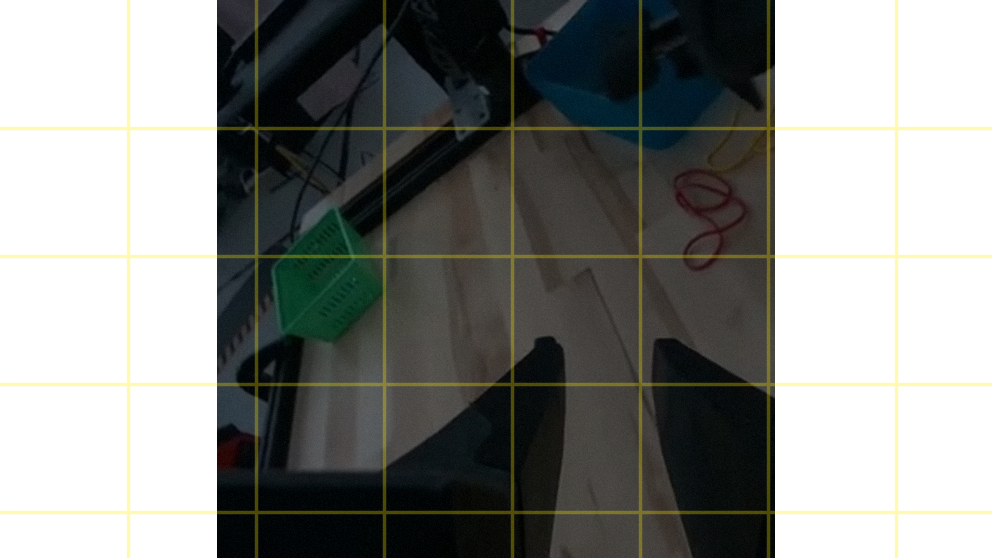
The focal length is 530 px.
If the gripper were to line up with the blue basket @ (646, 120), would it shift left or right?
right
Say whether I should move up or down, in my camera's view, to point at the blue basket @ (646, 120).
up
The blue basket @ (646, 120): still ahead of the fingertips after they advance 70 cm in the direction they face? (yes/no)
no
